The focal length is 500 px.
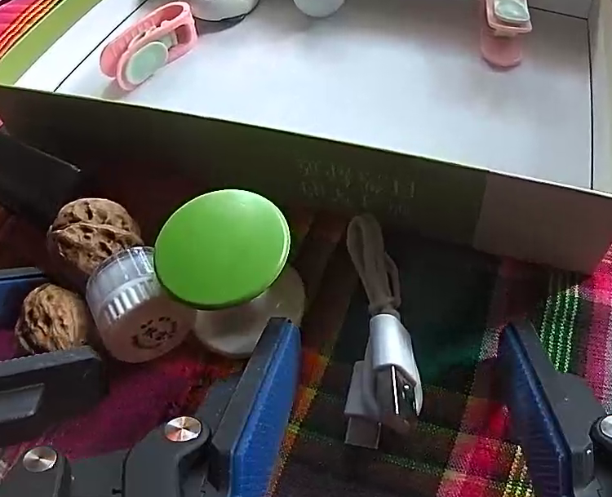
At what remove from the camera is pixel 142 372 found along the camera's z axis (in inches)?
5.29

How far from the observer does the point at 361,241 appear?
0.137 m

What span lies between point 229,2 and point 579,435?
222mm

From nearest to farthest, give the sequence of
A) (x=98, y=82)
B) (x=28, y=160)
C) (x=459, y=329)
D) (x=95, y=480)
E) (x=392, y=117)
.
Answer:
1. (x=95, y=480)
2. (x=459, y=329)
3. (x=28, y=160)
4. (x=392, y=117)
5. (x=98, y=82)

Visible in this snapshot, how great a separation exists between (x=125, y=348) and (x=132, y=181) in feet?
0.244

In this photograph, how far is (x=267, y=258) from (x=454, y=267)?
5.6 centimetres

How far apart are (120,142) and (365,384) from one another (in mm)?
114

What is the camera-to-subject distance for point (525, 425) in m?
0.090

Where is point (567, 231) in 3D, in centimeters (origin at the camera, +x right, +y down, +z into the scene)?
(6.7, -0.4, 11.6)

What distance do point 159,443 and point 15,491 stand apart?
2.8cm

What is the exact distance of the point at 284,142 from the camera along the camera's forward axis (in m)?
0.129

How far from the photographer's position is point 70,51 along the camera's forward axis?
21.6 cm

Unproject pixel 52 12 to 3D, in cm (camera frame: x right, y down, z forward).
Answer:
(-12.5, -10.5, 19.7)

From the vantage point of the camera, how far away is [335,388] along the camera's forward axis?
4.89 inches

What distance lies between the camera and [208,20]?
0.220 metres

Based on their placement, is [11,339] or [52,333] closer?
[52,333]

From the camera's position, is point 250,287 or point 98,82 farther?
point 98,82

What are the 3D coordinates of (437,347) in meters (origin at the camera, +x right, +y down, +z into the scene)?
(0.034, 0.026, 0.126)

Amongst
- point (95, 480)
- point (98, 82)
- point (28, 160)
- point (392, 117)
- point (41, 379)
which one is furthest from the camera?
point (98, 82)

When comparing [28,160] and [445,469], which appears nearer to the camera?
[445,469]

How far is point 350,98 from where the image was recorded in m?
0.182

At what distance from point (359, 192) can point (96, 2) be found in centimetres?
18.6

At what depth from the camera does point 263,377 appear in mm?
99
